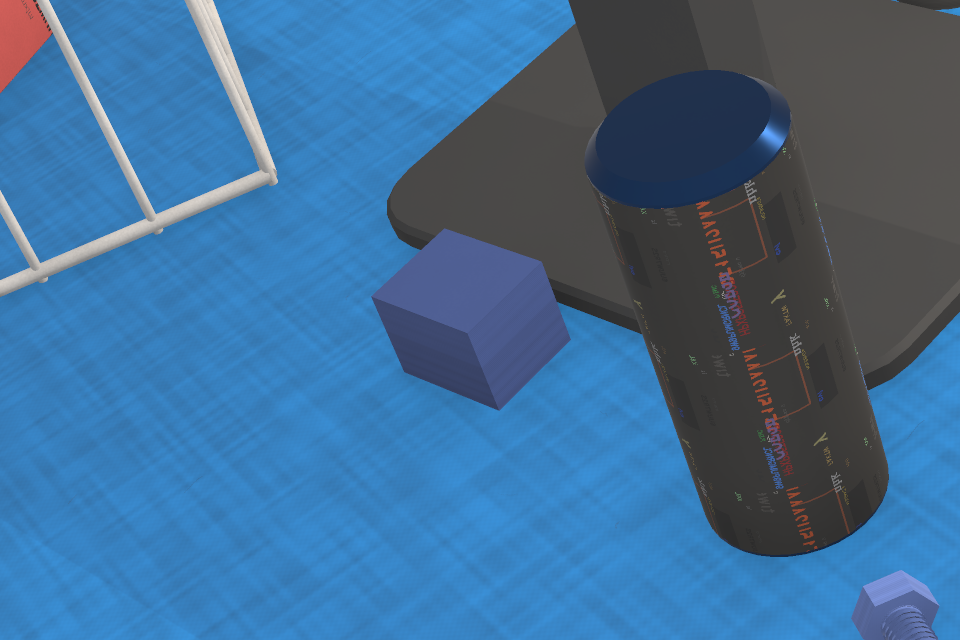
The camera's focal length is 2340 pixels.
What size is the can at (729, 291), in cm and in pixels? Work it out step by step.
True span ≈ 13.9 cm
Edges: (670, 76), (802, 554)
Apparent span = √((802 - 670)² + (554 - 76)²) = 496 px
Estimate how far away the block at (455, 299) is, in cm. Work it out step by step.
True span ≈ 5.5 cm
Edges: (413, 257), (532, 376)
Apparent span = √((532 - 413)² + (376 - 257)²) = 168 px
Distance from the camera = focal length · true span / apparent span = 2340 · 5.5 / 168 = 76.6 cm
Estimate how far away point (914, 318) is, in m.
0.69
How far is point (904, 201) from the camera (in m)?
0.73
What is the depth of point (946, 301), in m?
0.69
